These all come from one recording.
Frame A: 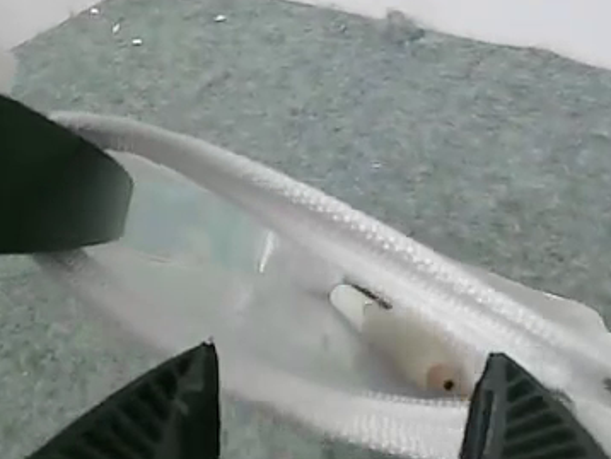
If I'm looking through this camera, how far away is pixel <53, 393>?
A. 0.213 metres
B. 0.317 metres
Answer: B.
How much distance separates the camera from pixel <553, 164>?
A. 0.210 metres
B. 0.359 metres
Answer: B.
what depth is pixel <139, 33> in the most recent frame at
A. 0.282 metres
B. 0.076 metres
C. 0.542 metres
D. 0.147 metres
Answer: C.
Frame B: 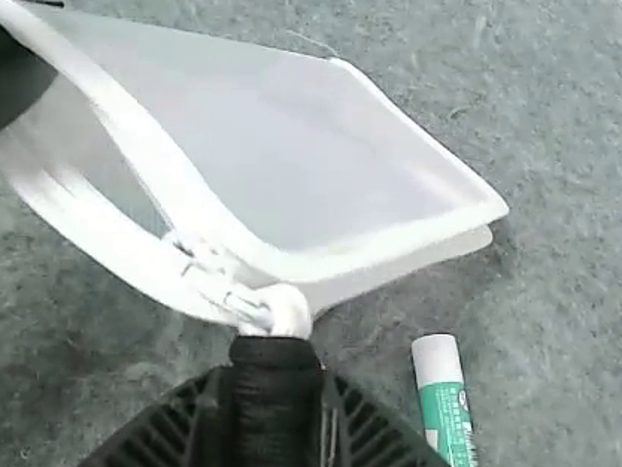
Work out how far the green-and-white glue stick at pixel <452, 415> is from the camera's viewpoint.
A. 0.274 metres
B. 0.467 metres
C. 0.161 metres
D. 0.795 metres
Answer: A.
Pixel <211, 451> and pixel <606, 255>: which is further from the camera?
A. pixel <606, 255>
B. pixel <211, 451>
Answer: A.
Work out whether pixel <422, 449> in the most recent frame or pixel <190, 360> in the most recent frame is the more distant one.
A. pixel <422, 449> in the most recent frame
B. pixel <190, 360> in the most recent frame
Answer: B.
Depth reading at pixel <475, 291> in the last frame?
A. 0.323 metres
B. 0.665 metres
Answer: A.
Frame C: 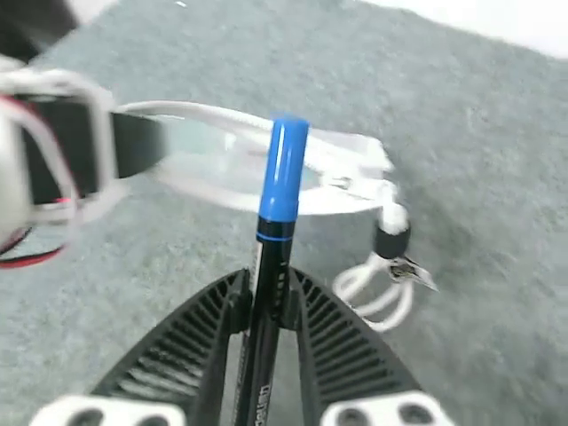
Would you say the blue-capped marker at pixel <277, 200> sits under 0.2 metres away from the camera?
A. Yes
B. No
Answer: A.
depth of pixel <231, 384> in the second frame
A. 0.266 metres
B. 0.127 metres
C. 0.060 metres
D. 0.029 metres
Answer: B.
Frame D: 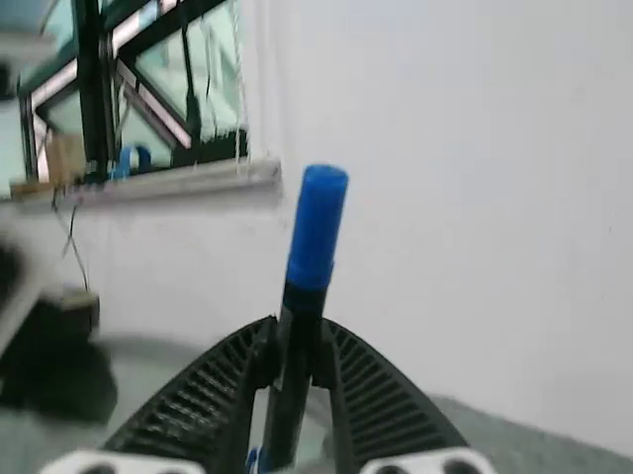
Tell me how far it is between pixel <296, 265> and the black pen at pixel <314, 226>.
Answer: 0.012 metres.
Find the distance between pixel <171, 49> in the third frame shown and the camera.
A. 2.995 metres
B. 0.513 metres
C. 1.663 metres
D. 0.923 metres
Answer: B.
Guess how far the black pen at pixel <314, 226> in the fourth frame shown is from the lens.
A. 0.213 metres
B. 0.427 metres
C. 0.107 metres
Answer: C.
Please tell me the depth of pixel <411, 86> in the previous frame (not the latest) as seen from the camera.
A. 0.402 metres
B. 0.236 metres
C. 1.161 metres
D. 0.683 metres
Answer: A.
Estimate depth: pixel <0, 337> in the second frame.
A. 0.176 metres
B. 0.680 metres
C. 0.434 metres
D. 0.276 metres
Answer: D.
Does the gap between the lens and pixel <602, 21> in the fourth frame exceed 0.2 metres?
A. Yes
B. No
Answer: A.
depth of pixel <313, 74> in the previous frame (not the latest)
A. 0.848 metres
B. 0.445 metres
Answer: B.
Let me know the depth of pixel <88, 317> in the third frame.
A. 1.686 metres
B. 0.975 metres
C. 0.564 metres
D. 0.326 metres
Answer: D.
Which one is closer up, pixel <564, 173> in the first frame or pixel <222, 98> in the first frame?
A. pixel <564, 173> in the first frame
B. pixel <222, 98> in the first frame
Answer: A.
